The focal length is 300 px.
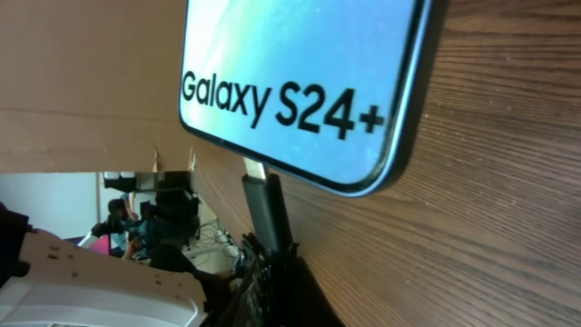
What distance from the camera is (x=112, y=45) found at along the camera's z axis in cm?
70.0

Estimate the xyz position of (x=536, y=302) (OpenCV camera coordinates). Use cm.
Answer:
(17.5, 9.9, 20.6)

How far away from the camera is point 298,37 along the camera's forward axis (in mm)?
59

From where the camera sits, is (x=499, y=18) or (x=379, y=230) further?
(x=379, y=230)

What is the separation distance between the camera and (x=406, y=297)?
0.29 m

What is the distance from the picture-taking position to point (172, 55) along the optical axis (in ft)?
2.55

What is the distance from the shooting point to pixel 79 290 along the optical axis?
0.824 ft

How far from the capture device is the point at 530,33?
0.675ft

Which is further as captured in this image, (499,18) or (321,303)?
(499,18)

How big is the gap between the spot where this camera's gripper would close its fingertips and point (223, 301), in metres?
0.31

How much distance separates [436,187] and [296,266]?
8.87 inches

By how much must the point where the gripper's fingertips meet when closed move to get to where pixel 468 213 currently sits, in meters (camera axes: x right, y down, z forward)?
(0.150, 0.008, 0.147)

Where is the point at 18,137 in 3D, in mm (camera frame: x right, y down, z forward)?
(-619, -57, 671)

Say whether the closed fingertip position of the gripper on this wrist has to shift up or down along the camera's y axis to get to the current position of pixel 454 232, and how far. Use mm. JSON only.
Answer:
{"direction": "down", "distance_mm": 25}

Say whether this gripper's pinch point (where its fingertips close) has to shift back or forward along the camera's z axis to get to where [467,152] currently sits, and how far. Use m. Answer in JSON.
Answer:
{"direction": "forward", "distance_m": 0.147}

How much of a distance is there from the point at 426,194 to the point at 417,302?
10.5 centimetres

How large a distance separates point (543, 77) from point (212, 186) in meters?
0.68

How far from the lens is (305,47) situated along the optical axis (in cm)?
5.8

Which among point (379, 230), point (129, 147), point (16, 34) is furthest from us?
point (129, 147)

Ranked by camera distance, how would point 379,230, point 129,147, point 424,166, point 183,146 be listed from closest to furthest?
point 424,166 → point 379,230 → point 129,147 → point 183,146

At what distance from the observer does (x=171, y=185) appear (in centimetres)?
358.4

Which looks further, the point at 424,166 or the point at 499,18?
the point at 424,166

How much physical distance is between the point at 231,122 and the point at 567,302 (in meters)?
0.25

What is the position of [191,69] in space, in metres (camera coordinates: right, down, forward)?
(-0.029, -0.028, 0.089)

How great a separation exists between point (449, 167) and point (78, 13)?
800 mm

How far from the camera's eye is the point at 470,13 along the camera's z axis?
23.8 centimetres

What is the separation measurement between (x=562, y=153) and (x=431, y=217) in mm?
107
